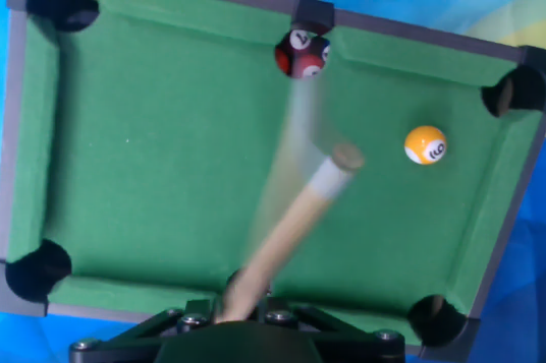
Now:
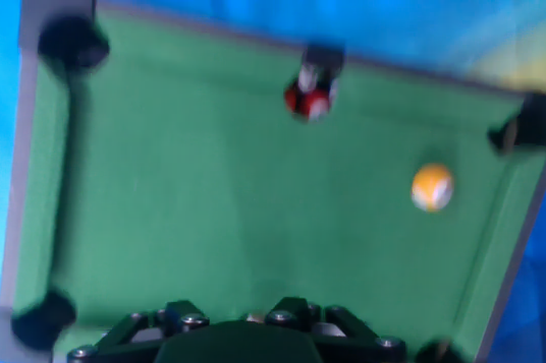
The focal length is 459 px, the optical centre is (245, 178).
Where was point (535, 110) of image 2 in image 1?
[531, 67]
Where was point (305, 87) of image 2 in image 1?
[298, 45]
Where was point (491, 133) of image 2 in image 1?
[485, 88]
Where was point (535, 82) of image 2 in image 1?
[534, 42]
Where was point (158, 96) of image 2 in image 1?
[148, 51]
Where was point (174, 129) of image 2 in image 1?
[165, 85]
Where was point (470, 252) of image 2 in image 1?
[462, 212]
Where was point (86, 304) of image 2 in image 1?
[80, 257]
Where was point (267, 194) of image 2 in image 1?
[259, 152]
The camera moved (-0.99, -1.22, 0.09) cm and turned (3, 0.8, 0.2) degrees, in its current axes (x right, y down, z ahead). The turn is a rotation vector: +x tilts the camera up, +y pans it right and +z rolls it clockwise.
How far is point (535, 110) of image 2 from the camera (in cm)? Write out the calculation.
In image 1: (531, 67)
Lens distortion: small
With the camera's turn undone = (531, 67) rotated by (-3, -0.8, -0.2) degrees = (519, 92)
Shift in y = 92 - 110 = -18 px
Pixels from centre = 92 - 178 = -86 px
Depth = (focal length × move down - pixels from centre × move ahead) / shift = (459 × (-1.22) - (-86) × 0.09) / (-18) = (-559.98 - (-7.74)) / (-18) = -552.24 / (-18) = 30.7 cm
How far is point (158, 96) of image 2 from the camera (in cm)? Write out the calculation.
In image 1: (148, 51)
Lens distortion: small
With the camera's turn undone = (148, 51) rotated by (-3, -0.8, -0.2) degrees = (142, 77)
Shift in y = 77 - 96 = -19 px
Pixels from centre = 77 - 178 = -101 px
Depth = (focal length × move down - pixels from centre × move ahead) / shift = (459 × (-1.22) - (-101) × 0.09) / (-19) = (-559.98 - (-9.09)) / (-19) = -550.89 / (-19) = 29.0 cm
